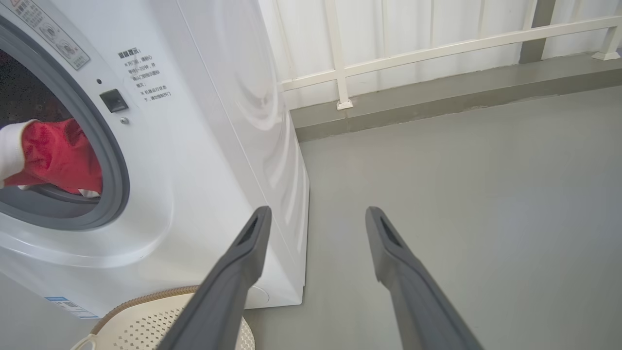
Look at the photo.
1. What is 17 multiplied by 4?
17 multiplied by 4 is 68.
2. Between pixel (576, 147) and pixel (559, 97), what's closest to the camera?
pixel (576, 147)
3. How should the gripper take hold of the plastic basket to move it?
Grip it firmly by the rim.
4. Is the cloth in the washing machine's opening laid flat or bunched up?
It is bunched up in the opening.
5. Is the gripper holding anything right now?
No, its two fingers are apart with nothing between them.
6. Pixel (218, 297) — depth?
approximately 2.5in
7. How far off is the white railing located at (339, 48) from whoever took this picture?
approximately 35.8in
